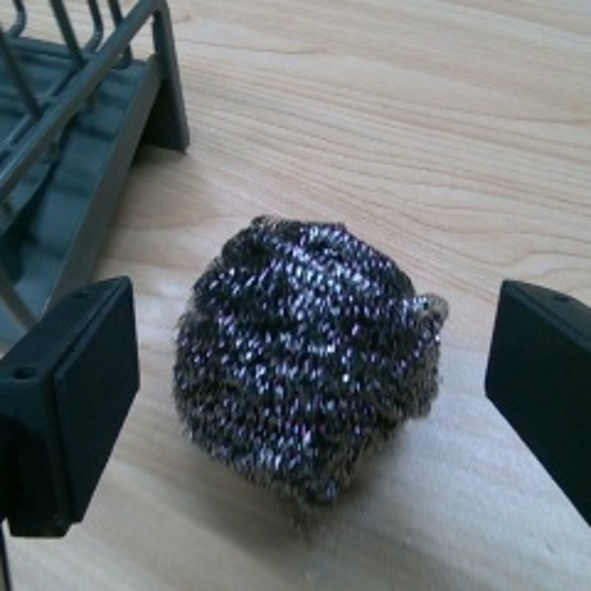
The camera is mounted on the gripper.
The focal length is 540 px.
- width of the dark steel-wool scourer ball near (309,353)? Reply in plain English.
- Width-wise, the dark steel-wool scourer ball near (309,353) comes in at 55 millimetres.
